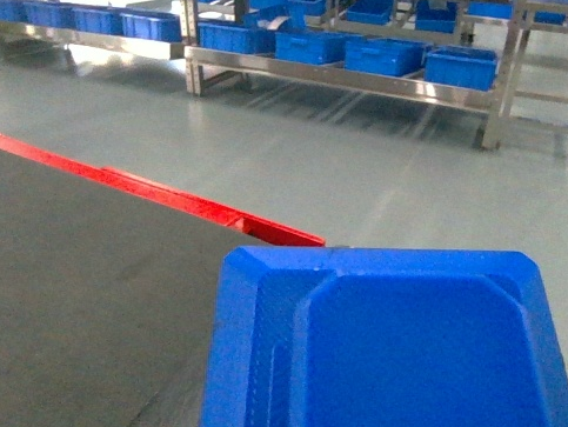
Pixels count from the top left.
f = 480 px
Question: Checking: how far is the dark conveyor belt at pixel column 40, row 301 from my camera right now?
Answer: approx. 41.1 cm

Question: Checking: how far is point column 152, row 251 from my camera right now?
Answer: approx. 47.2 cm

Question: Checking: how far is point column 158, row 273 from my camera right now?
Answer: approx. 44.4 cm

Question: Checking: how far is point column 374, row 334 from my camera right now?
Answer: approx. 6.2 cm

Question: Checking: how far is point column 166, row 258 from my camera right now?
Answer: approx. 46.3 cm

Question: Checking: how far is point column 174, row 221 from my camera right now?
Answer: approx. 51.5 cm

